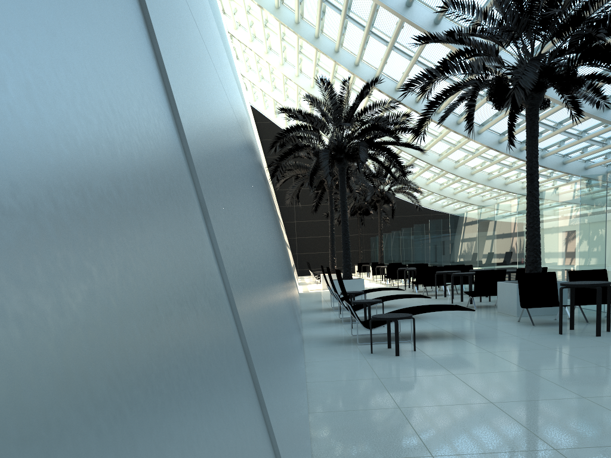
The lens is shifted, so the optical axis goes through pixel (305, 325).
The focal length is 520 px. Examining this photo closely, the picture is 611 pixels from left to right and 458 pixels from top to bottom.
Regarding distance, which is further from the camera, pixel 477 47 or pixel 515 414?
pixel 477 47

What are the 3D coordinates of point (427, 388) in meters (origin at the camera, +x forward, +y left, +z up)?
(5.19, -1.22, -0.63)

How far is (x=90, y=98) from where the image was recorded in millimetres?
945

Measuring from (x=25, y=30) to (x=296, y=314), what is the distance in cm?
854

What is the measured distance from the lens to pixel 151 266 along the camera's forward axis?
1038mm

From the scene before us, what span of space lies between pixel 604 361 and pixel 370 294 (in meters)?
12.1

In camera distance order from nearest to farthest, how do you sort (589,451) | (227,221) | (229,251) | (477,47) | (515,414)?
1. (229,251)
2. (227,221)
3. (589,451)
4. (515,414)
5. (477,47)

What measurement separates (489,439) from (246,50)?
31.6 meters

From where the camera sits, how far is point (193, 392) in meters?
1.08

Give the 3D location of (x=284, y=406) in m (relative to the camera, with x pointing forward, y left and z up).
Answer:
(2.66, 0.11, -0.41)

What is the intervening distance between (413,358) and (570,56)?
691 cm

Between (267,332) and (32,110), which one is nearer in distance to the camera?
(32,110)

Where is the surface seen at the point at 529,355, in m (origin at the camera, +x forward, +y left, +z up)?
(6.54, -2.82, -0.37)

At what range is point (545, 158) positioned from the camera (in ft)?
71.1

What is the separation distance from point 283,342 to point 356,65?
66.5ft

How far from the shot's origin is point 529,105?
10.2m

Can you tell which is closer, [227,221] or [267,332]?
[227,221]

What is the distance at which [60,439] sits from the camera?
0.53 metres

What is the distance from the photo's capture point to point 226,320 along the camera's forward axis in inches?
68.8

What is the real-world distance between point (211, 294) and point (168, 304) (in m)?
0.52

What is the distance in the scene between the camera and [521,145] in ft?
70.8

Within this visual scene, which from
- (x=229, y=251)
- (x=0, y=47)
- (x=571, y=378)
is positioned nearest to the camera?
(x=0, y=47)

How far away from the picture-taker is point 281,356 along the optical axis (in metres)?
3.38
